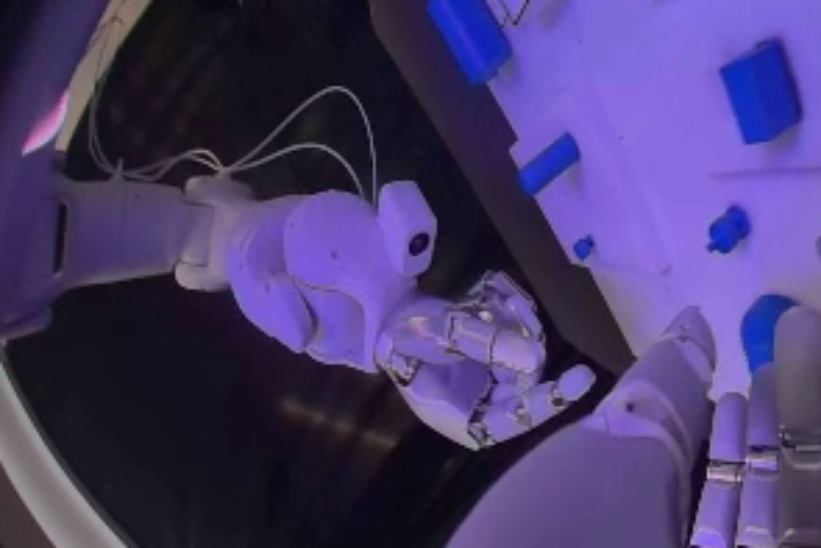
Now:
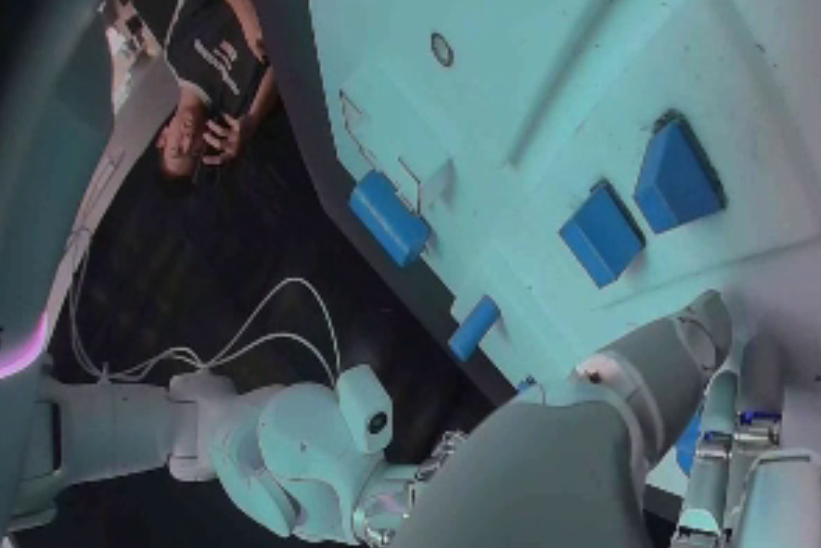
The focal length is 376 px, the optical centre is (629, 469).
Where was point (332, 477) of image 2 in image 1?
[361, 293]
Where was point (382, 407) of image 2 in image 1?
[426, 227]
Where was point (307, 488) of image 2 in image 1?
[332, 300]
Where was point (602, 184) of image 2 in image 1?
[773, 43]
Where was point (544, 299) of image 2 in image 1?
[639, 152]
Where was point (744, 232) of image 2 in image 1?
out of view
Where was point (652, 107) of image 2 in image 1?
out of view
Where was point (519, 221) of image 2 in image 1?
[639, 59]
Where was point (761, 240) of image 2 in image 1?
out of view
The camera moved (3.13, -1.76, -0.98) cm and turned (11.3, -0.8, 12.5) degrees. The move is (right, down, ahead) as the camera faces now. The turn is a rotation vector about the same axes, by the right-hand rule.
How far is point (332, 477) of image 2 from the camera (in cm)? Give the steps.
In image 1: (361, 293)
Lens distortion: too large to triangulate
Depth by eye ≈ 25.6 cm
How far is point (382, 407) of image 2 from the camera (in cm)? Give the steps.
In image 1: (426, 227)
Lens distortion: too large to triangulate
Depth by eye ≈ 26.3 cm
